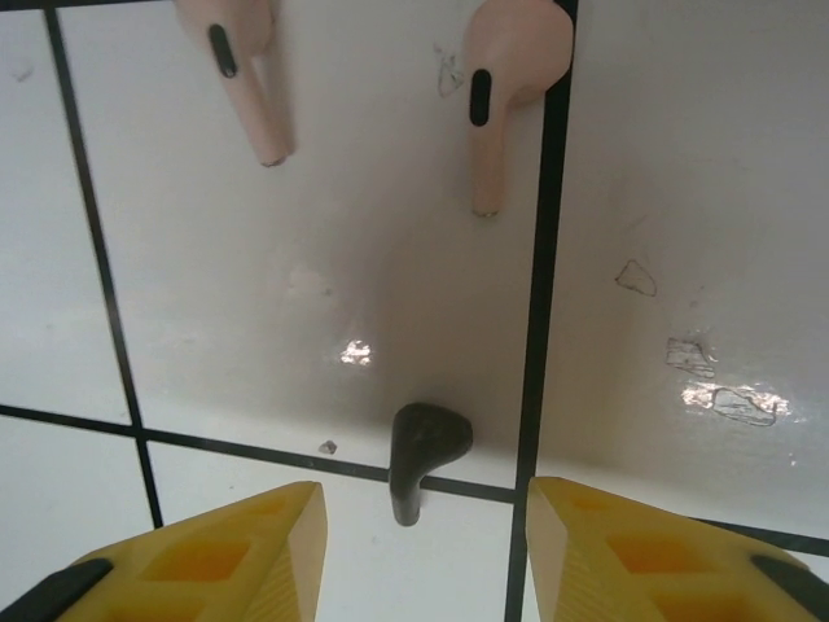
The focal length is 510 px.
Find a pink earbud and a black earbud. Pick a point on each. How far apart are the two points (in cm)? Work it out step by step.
Pink earbud: at (246, 78), depth ~ 8.6 cm
Black earbud: at (428, 441), depth ~ 10.3 cm
Offset in the image plane ~ 7.2 cm
Depth offset = 10.3 - 8.6 = 1.7 cm
Total distance = sqrt(offset in the image plane**2 + depth offset**2) = sqrt(7.2**2 + 1.7**2) = 7.4 cm
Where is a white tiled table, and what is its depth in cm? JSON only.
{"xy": [687, 195], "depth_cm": 8.3}
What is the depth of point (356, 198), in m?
0.098
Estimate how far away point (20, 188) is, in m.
0.118
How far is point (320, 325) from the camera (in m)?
0.109
